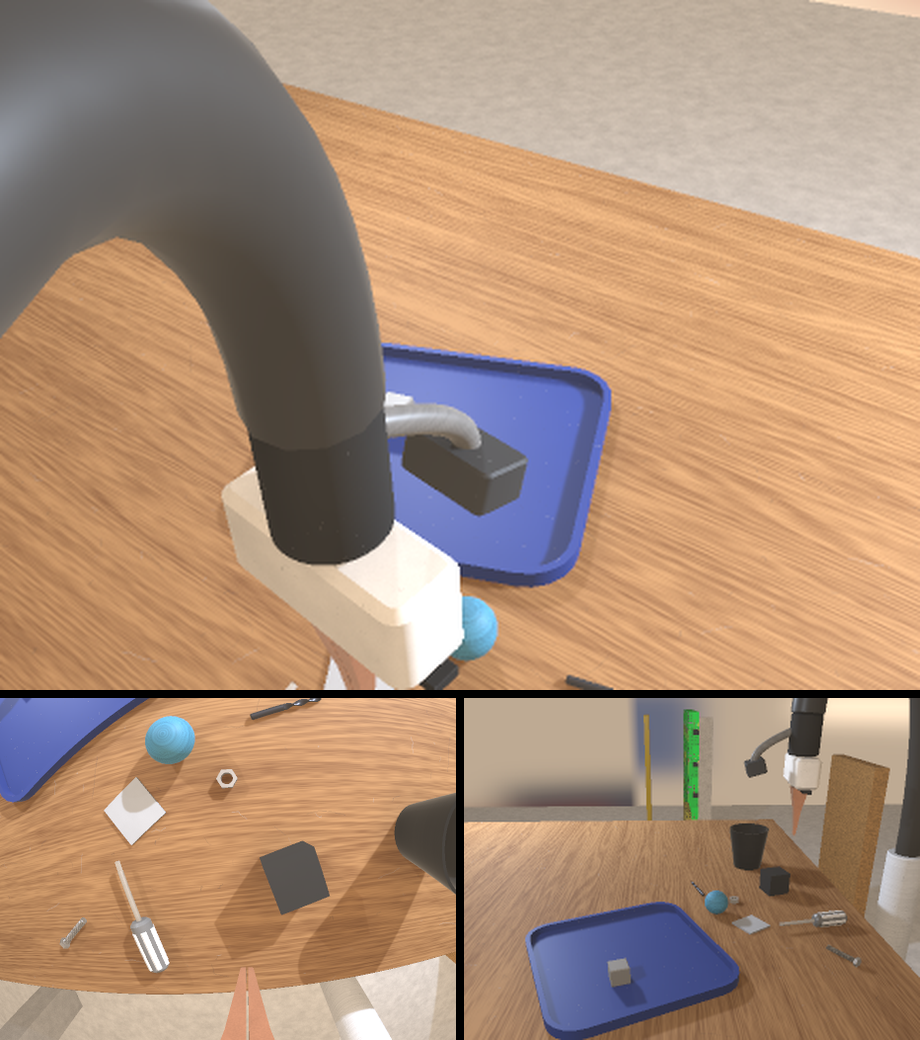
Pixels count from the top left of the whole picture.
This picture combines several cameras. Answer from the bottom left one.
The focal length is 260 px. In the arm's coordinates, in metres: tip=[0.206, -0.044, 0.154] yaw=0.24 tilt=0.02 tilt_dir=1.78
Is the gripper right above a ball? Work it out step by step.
Ball: at (170, 740)
Going straight down, the gripper lands at: (246, 891)
Offset right in the image ≈ -0.055 m
Offset up in the image ≈ 0.135 m
Image right, in the arm's axes = (cos(yaw), sin(yaw)) = (cos(0.24), sin(0.24)) = (0.971, 0.238)
Image up, in the arm's axes = (-sin(yaw), cos(yaw)) = (-0.238, 0.971)
Move = offset right × image right + offset up × image up = -0.055 × (0.971, 0.238) + 0.135 × (-0.238, 0.971) = (-0.086, 0.118) m
Target = tip + move = (0.206, -0.044) + (-0.086, 0.118) = (0.120, 0.074) m
Length of the move = √((-0.086)² + 0.118²) = 0.146 m
Lined up (within 0.02 m)? 0.146 ≥ 0.02, so no
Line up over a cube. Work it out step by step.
Cube: at (295, 876)
Going straight down, the gripper lands at: (246, 891)
Offset right in the image ≈ 0.039 m
Offset up in the image ≈ 0.025 m
Image right, in the arm's axes = (cos(yaw), sin(yaw)) = (cos(0.24), sin(0.24)) = (0.971, 0.238)
Image up, in the arm's axes = (-sin(yaw), cos(yaw)) = (-0.238, 0.971)
Move = offset right × image right + offset up × image up = 0.039 × (0.971, 0.238) + 0.025 × (-0.238, 0.971) = (0.032, 0.034) m
Target = tip + move = (0.206, -0.044) + (0.032, 0.034) = (0.238, -0.010) m
Length of the move = √(0.032² + 0.034²) = 0.047 m
Lined up already (within 0.02 m)? 0.047 ≥ 0.02, so no
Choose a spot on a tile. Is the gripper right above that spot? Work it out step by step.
Tile: at (134, 811)
Going straight down, the gripper lands at: (246, 891)
Offset right in the image ≈ -0.103 m
Offset up in the image ≈ 0.082 m
Image right, in the arm's axes = (cos(yaw), sin(yaw)) = (cos(0.24), sin(0.24)) = (0.971, 0.238)
Image up, in the arm's axes = (-sin(yaw), cos(yaw)) = (-0.238, 0.971)
Move = offset right × image right + offset up × image up = -0.103 × (0.971, 0.238) + 0.082 × (-0.238, 0.971) = (-0.120, 0.055) m
Target = tip + move = (0.206, -0.044) + (-0.120, 0.055) = (0.086, 0.011) m
Length of the move = √((-0.120)² + 0.055²) = 0.132 m
Lined up (within 0.02 m)? 0.132 ≥ 0.02, so no
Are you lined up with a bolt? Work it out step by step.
Bolt: at (72, 933)
Going straight down, the gripper lands at: (246, 891)
Offset right in the image ≈ -0.201 m
Offset up in the image ≈ -0.046 m
Image right, in the arm's axes = (cos(yaw), sin(yaw)) = (cos(0.24), sin(0.24)) = (0.971, 0.238)
Image up, in the arm's axes = (-sin(yaw), cos(yaw)) = (-0.238, 0.971)
Move = offset right × image right + offset up × image up = -0.201 × (0.971, 0.238) + (-0.046) × (-0.238, 0.971) = (-0.184, -0.093) m
Target = tip + move = (0.206, -0.044) + (-0.184, -0.093) = (0.022, -0.137) m
Length of the move = √((-0.184)² + (-0.093)²) = 0.206 m
Lined up (within 0.02 m)? 0.206 ≥ 0.02, so no
